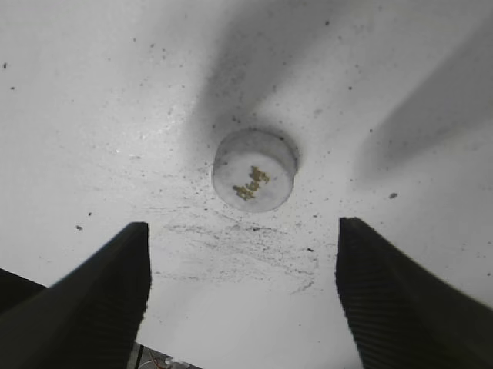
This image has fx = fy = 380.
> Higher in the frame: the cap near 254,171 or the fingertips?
the cap near 254,171
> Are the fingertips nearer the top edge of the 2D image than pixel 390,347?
yes
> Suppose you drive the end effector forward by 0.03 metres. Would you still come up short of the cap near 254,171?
no
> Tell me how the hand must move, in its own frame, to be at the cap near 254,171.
right 0.004 metres / up 0.020 metres / forward 0.016 metres
